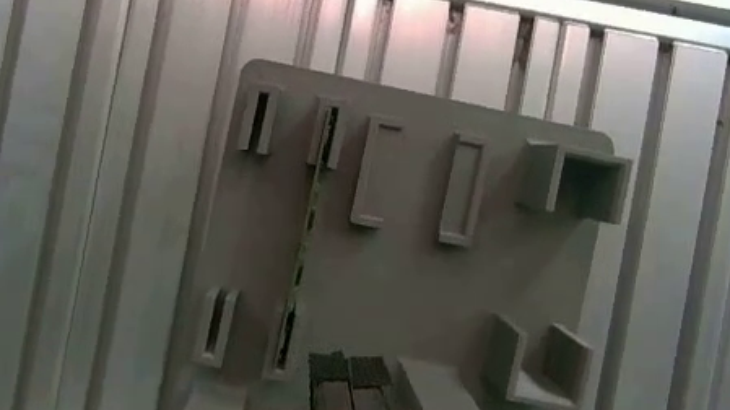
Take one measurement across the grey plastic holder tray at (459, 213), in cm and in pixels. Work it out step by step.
Real size ≈ 20.5 cm
Edges: (204, 245), (574, 323)
Size in pixels = √((574 − 204)² + (323 − 245)²) = 378 px
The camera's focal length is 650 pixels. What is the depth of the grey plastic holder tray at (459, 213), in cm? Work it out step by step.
Distance from the camera = focal length × real size / size in pixels = 650 × 20.5 / 378 = 35.3 cm
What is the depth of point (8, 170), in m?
0.355
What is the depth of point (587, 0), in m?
0.357
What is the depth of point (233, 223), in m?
0.348
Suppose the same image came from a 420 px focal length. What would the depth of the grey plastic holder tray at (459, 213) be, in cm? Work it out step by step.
Distance from the camera = focal length × real size / size in pixels = 420 × 20.5 / 378 = 22.8 cm
